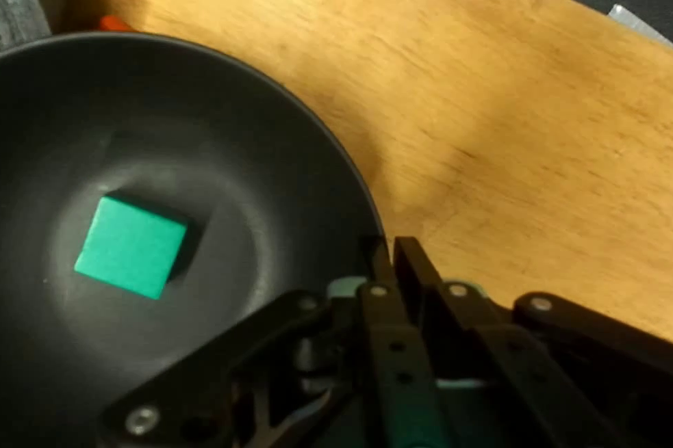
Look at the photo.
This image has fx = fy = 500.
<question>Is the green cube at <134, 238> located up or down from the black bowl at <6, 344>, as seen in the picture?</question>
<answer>up</answer>
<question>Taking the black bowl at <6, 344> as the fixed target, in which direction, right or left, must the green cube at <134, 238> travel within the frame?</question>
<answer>left</answer>
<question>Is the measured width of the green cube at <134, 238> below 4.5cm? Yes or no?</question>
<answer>yes</answer>
